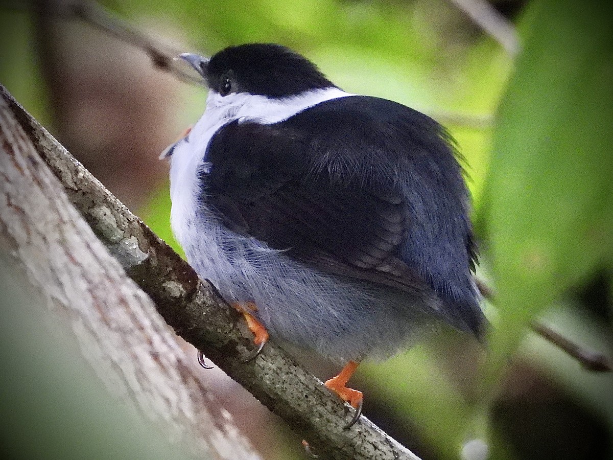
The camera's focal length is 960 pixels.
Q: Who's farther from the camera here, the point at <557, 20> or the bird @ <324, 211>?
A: Between the point at <557, 20> and the bird @ <324, 211>, the greater distance from the camera belongs to the bird @ <324, 211>.
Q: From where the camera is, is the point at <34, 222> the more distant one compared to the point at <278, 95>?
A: no
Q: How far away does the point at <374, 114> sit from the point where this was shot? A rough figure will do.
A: Measured from the camera, the point at <374, 114> is 0.22 m away.
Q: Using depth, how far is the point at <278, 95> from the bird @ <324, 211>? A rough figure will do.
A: Measured point to point, the point at <278, 95> and the bird @ <324, 211> are 0.04 m apart.
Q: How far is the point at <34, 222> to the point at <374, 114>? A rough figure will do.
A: Straight-line distance, the point at <34, 222> to the point at <374, 114>: 0.08 m.
